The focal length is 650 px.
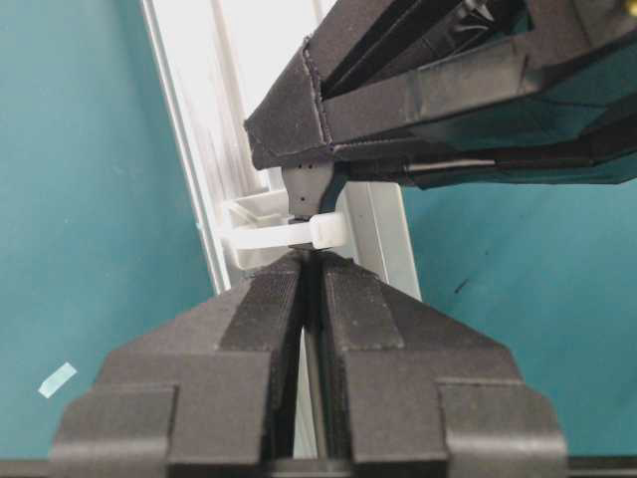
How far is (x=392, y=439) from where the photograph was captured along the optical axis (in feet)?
0.257

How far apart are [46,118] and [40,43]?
2.1 cm

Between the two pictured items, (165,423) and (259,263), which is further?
(259,263)

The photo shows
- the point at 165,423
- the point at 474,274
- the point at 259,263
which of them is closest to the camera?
the point at 165,423

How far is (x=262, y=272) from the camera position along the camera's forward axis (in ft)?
0.442

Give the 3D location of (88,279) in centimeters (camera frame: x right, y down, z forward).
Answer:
(-6.9, 0.9, 19.7)

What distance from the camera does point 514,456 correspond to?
0.078 meters

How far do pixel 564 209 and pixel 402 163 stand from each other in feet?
0.468

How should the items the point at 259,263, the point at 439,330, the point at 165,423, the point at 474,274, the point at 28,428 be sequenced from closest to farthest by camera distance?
the point at 165,423, the point at 439,330, the point at 259,263, the point at 28,428, the point at 474,274

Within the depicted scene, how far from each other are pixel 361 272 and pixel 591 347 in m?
0.171

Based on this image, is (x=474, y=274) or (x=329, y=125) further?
(x=474, y=274)

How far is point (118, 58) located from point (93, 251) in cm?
5.8

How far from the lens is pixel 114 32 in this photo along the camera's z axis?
190 mm

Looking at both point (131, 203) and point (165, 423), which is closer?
point (165, 423)

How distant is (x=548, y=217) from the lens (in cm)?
24.9

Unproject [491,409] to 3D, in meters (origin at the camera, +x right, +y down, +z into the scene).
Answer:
(0.022, 0.020, 0.079)

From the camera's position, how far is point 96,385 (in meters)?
0.083

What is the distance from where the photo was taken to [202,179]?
0.180 meters

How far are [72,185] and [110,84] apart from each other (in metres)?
0.032

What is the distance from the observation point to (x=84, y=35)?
0.188 metres

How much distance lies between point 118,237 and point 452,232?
117 millimetres

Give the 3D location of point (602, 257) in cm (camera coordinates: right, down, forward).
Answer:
(11.6, 0.3, 26.0)

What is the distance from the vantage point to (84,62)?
18.8 centimetres
